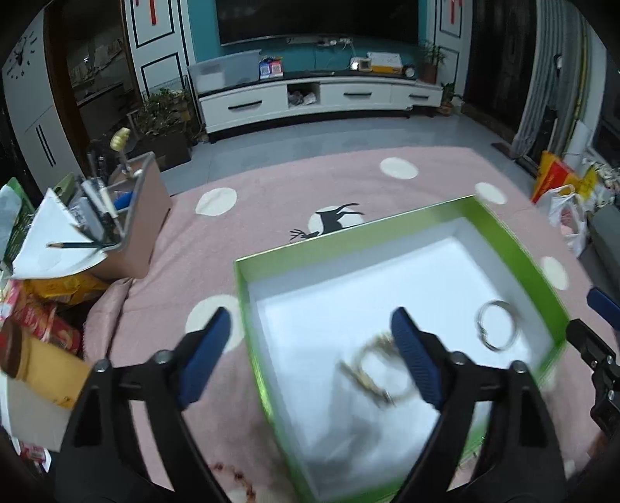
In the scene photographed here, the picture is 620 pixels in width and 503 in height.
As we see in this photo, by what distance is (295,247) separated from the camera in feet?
0.645

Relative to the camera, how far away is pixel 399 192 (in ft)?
1.173

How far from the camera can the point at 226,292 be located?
0.824 feet

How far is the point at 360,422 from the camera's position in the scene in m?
0.157

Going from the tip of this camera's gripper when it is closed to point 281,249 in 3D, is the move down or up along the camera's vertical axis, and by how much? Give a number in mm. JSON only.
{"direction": "up", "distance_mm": 32}

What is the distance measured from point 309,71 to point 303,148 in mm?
763

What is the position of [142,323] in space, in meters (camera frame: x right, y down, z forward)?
(-0.201, 0.093, 0.222)

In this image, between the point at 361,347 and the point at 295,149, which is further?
the point at 295,149

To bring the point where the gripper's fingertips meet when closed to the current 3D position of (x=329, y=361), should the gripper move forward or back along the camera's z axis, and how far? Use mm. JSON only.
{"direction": "forward", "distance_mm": 66}

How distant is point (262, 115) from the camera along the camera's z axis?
148.1 cm

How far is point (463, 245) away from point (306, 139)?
1403 mm

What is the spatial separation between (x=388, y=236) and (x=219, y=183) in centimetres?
30.3

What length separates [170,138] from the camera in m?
1.238

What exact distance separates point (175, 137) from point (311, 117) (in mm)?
1007

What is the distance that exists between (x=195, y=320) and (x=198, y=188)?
254mm

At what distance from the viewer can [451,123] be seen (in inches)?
71.88

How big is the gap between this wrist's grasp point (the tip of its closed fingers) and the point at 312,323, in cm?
10.2

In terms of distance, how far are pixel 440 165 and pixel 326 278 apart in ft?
1.187

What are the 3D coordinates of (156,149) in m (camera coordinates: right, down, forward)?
(-1.011, -0.634, 1.243)

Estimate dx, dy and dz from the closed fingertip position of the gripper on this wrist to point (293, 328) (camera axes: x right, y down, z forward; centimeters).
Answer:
(-1.5, 4.6, 8.9)

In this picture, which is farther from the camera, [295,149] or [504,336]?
[295,149]

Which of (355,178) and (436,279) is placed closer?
(436,279)

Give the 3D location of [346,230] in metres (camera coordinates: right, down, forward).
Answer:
(0.032, -0.013, 0.203)

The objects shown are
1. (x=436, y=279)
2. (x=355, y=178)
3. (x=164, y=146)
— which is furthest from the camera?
(x=164, y=146)

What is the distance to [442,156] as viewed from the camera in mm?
441

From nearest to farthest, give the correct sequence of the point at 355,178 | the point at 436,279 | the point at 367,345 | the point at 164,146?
the point at 367,345 → the point at 436,279 → the point at 355,178 → the point at 164,146

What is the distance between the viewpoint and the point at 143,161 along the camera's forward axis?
293mm
